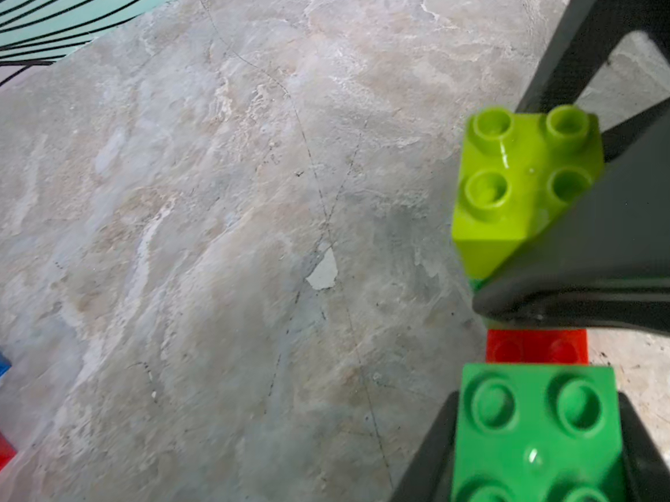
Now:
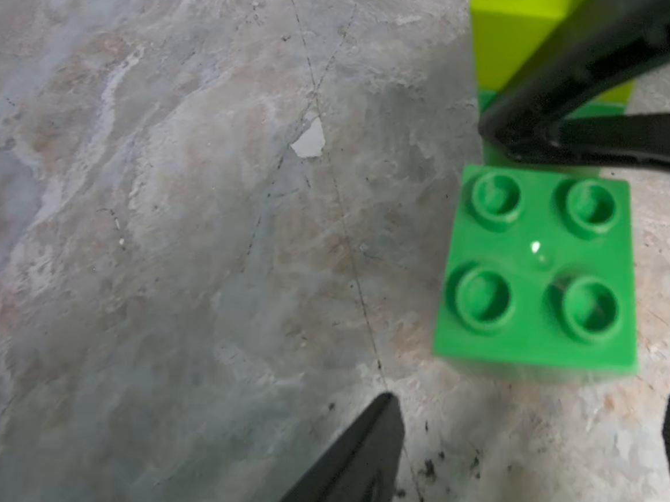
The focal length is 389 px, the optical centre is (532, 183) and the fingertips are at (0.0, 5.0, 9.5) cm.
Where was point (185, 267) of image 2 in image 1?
[211, 415]
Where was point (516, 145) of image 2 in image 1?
[508, 317]
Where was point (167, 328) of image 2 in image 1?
[195, 481]
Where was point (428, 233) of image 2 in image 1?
[437, 355]
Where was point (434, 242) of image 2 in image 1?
[443, 363]
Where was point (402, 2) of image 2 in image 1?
[402, 126]
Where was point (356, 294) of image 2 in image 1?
[371, 426]
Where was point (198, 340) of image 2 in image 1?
[224, 491]
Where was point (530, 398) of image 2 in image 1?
out of view
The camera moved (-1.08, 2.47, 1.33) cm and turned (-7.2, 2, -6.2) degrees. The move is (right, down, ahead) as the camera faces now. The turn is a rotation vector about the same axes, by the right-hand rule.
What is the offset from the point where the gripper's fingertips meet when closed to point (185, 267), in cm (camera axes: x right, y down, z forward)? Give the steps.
Same point in image 1: (211, 415)
Lens distortion: small, but non-square pixels can throw off triangulation
Estimated depth ≈ 15.8 cm
Right of the camera ≈ -14.1 cm
Down from the camera ≈ 3.2 cm
From the fingertips = (right, down, depth) - fingertips = (-14.1, 3.2, 15.8) - (0.0, 5.0, 9.5) = (-14.1, -1.8, 6.3) cm
Between the fingers? no
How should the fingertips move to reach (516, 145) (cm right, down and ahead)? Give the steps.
Same point in image 1: (508, 317)
Lens distortion: small, but non-square pixels can throw off triangulation
Estimated depth ≈ 8.3 cm
Right of the camera = (x - centre x) × depth / focal length = (516 - 532) × 8.3 / 389 = -0.3 cm
Down from the camera = (y - centre y) × depth / focal length = (145 - 183) × 8.3 / 389 = -0.8 cm
From the fingertips = (right, down, depth) - fingertips = (-0.3, -0.8, 8.3) - (0.0, 5.0, 9.5) = (-0.3, -5.8, -1.2) cm
Between the fingers? no
